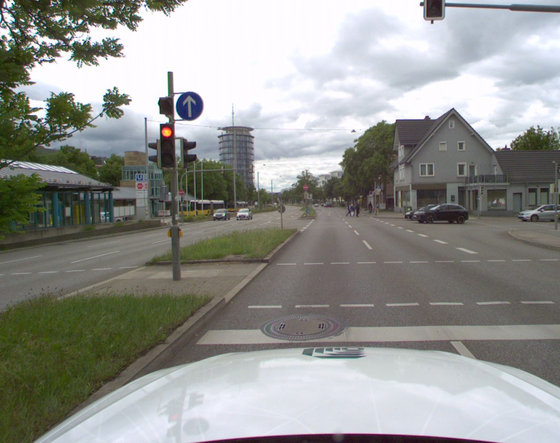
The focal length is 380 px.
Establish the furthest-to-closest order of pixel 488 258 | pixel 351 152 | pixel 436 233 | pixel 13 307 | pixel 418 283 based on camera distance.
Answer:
pixel 351 152 > pixel 436 233 > pixel 488 258 > pixel 418 283 > pixel 13 307

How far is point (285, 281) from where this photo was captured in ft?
25.4

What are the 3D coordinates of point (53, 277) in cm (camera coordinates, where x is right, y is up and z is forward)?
(-522, -128, 977)

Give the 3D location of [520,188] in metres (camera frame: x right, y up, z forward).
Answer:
(25.14, 3.41, 36.37)

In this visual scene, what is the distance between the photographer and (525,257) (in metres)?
9.85

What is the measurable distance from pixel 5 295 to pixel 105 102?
578cm

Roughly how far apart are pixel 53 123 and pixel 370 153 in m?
57.6

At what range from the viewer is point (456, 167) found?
41.0 m

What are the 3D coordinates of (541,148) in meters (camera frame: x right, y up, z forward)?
(34.12, 9.36, 44.78)

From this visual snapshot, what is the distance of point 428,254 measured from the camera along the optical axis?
35.4ft

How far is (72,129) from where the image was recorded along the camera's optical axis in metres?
3.79

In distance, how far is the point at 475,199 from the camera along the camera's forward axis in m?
39.6

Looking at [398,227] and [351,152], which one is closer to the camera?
[398,227]

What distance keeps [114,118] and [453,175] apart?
141 ft

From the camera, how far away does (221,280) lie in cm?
786

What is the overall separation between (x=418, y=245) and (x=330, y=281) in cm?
688

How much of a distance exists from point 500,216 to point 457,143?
31.5 ft

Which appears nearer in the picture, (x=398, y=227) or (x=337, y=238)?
(x=337, y=238)

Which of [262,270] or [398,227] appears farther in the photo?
[398,227]

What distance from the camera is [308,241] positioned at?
15.5 meters

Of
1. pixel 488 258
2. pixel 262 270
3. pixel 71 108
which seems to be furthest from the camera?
pixel 488 258

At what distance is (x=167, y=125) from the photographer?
7.87 meters

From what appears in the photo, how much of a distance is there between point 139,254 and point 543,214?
1287 inches
